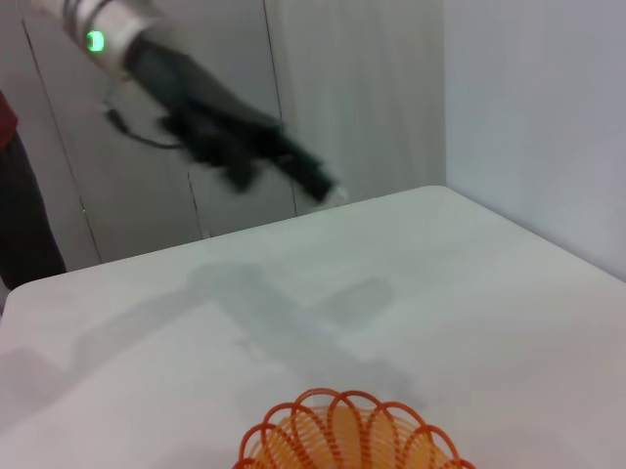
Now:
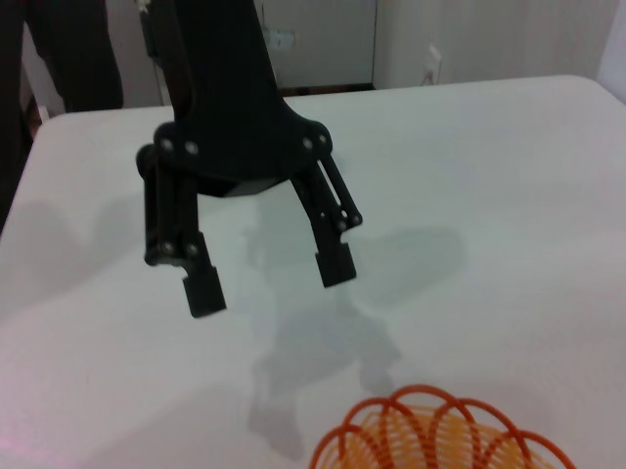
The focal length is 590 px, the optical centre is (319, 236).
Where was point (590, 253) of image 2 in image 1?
[451, 303]
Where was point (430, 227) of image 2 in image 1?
[331, 307]
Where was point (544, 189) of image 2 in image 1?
[415, 266]
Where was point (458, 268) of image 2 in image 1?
[354, 330]
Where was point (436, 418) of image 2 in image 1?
[331, 413]
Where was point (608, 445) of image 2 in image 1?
[471, 423]
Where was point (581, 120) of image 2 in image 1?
[439, 215]
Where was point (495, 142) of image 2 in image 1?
[376, 241]
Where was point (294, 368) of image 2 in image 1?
[235, 422]
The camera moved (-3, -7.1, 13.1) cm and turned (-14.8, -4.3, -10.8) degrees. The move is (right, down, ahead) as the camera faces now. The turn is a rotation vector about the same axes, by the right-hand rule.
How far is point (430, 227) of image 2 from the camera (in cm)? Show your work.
Match in image 1: (331, 307)
Lens distortion: small
Corrected for the turn = (331, 307) rotated by (14.8, 4.3, 10.8) degrees = (376, 160)
Shift in y = 160 - 227 = -67 px
Pixels from centre = 160 - 236 = -76 px
Depth = (focal length × move down - pixels from centre × move ahead) / shift = (590 × (-7.1) - (-76) × 13.1) / (-67) = (-4189 - (-995.6)) / (-67) = -3193.4 / (-67) = 47.7 cm
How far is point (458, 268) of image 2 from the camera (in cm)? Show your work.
Match in image 1: (354, 330)
Lens distortion: small
Corrected for the turn = (354, 330) rotated by (14.8, 4.3, 10.8) degrees = (394, 187)
Shift in y = 187 - 268 = -81 px
Pixels from centre = 187 - 236 = -49 px
Depth = (focal length × move down - pixels from centre × move ahead) / shift = (590 × (-7.1) - (-49) × 13.1) / (-81) = (-4189 - (-641.9)) / (-81) = -3547.1 / (-81) = 43.8 cm
